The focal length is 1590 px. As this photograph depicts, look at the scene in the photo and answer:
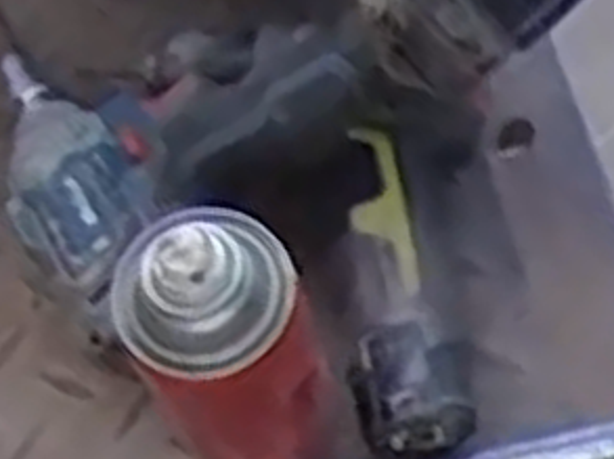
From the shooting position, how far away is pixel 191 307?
1.642 ft

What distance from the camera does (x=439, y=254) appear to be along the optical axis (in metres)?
0.65

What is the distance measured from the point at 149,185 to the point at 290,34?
101 millimetres

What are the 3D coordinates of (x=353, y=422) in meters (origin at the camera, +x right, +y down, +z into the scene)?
(0.019, 0.078, 0.643)

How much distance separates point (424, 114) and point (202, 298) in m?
0.21

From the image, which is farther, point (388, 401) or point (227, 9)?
point (227, 9)

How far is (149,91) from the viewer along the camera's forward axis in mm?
691

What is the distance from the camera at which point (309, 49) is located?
0.66 metres

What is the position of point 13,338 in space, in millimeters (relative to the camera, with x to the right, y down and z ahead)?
(-127, 47, 705)

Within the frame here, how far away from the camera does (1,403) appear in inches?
27.02

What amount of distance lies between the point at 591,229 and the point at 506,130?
59 mm

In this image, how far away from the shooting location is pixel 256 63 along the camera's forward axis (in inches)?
26.49

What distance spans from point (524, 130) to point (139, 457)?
8.73 inches

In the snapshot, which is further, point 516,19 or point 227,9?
point 227,9

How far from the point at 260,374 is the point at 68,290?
128mm

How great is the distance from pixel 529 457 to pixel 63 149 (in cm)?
22.8

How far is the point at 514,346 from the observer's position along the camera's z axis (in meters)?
0.66

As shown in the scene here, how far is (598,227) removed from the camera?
27.39 inches

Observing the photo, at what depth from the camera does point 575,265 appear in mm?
687

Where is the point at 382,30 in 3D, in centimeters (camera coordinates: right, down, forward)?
(2.8, -7.5, 60.0)
